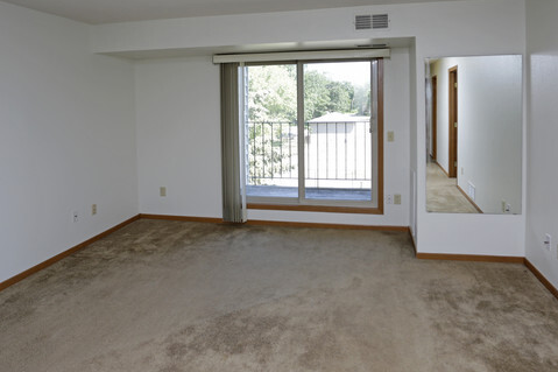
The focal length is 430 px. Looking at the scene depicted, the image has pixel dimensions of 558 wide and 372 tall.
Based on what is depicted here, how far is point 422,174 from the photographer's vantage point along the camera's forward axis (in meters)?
3.92

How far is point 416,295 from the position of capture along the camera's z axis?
3194 millimetres

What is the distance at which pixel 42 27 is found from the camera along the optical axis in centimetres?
389

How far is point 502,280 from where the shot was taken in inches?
134

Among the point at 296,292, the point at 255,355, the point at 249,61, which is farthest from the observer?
the point at 249,61

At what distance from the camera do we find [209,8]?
3.89 m

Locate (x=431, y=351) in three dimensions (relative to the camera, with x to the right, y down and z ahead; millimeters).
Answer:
(868, 938, 2462)

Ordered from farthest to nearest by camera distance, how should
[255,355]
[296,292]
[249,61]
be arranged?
[249,61]
[296,292]
[255,355]

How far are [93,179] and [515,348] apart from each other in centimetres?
411

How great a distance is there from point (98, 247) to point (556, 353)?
3999 mm

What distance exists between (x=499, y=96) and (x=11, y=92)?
4.15 meters

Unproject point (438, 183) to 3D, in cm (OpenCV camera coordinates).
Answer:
(146, -2, 389)

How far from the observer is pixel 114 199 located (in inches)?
199

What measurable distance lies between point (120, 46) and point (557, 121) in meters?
4.07

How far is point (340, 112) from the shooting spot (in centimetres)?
494

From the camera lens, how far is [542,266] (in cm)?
335

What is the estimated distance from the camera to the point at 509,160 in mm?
3720

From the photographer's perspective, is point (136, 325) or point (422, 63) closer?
point (136, 325)

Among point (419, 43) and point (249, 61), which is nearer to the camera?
point (419, 43)

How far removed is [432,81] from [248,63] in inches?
86.3

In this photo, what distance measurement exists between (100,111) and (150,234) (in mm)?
1464

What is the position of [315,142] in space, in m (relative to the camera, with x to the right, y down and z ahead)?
(0.43, -0.52, 5.12)
